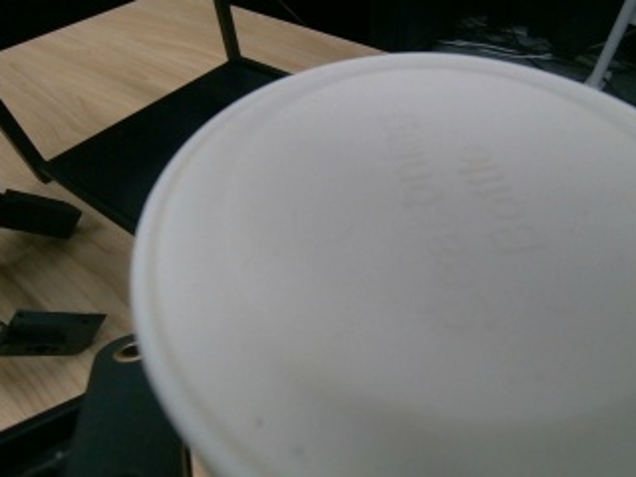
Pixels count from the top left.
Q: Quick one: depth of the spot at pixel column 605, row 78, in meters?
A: 1.666
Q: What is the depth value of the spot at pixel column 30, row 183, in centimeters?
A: 32.3
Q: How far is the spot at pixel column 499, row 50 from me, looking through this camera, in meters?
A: 1.871
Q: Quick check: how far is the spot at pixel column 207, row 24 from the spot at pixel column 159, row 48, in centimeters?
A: 6.9
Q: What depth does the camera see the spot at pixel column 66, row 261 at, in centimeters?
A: 26.5
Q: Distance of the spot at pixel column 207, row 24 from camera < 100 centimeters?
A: Yes
